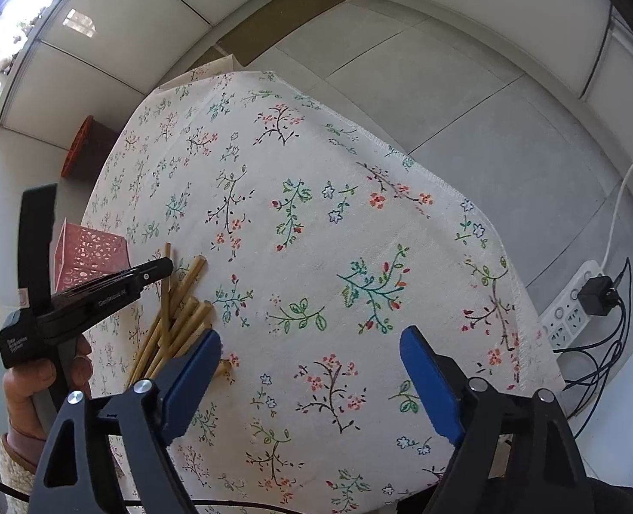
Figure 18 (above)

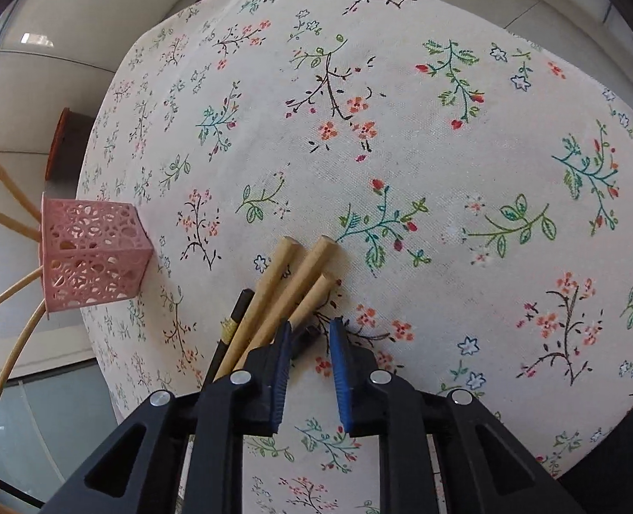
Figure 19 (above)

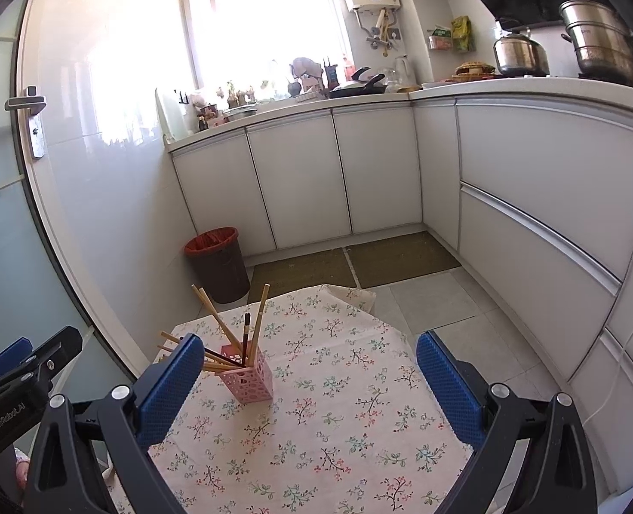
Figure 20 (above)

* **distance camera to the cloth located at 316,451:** 33.6 centimeters
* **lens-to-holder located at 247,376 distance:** 40.6 centimeters
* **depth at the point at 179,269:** 108.3 centimeters
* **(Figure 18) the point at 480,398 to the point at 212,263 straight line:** 21.4 centimeters
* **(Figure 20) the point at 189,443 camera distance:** 35.9 centimeters
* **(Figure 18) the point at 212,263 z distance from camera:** 21.8 centimeters
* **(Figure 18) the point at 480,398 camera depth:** 6.1 centimeters
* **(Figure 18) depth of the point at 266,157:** 21.0 centimeters
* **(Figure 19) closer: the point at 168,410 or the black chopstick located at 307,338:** The point at 168,410
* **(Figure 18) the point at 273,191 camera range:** 20.1 centimeters
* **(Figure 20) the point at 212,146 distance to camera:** 112.1 centimeters
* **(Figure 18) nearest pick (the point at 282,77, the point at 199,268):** The point at 199,268
